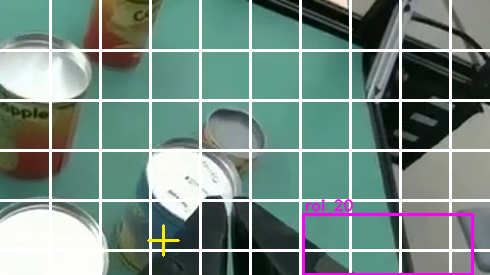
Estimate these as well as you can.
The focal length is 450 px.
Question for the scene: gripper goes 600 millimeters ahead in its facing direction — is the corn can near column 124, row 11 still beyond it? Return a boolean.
False
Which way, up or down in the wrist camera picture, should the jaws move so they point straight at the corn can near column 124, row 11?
Up
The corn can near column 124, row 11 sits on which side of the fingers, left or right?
Left
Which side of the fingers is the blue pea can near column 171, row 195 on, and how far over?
Left: 22 millimeters
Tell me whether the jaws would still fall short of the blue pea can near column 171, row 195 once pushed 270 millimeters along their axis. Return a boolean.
False
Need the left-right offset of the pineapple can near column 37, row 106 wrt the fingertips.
Left: 109 millimeters
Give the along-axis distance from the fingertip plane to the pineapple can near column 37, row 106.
~183 millimeters
